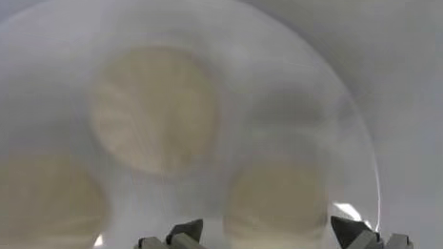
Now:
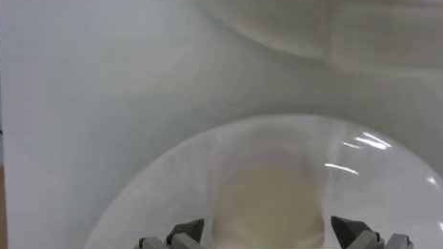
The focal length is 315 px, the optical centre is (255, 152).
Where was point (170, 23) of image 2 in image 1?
out of view
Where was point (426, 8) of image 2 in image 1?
out of view
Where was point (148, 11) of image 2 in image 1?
out of view
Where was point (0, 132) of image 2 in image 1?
out of view
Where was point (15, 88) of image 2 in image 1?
out of view
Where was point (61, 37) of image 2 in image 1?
out of view
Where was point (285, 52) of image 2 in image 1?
out of view
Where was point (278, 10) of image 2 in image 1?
out of view
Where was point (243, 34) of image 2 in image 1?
out of view
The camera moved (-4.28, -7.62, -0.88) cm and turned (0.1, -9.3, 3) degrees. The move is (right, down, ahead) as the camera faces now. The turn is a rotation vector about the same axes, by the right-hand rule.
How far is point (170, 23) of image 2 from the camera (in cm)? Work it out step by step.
Same point in image 1: out of view, so can't triangulate
Depth ≈ 22.9 cm
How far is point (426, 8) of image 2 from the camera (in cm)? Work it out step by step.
Same point in image 1: out of view, so can't triangulate
Depth ≈ 24.7 cm
